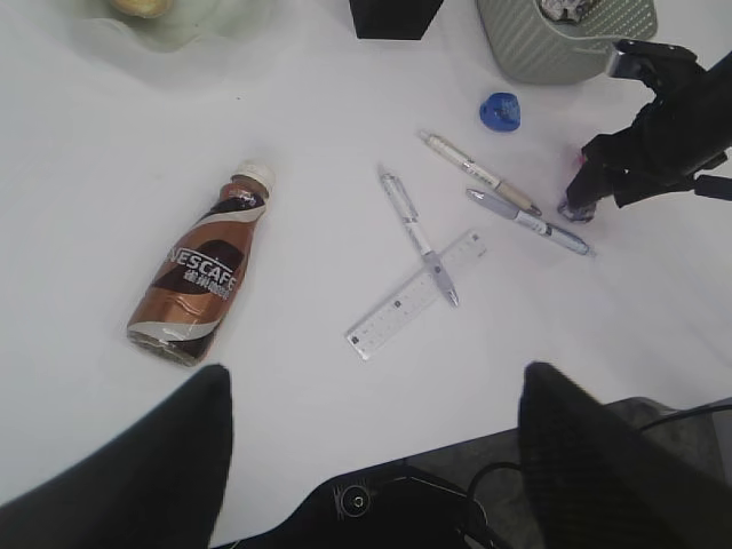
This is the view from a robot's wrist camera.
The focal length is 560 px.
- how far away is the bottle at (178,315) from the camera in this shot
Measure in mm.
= 383
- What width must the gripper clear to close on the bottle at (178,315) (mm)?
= 54
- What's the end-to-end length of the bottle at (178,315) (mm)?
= 165
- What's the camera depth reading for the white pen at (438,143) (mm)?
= 549
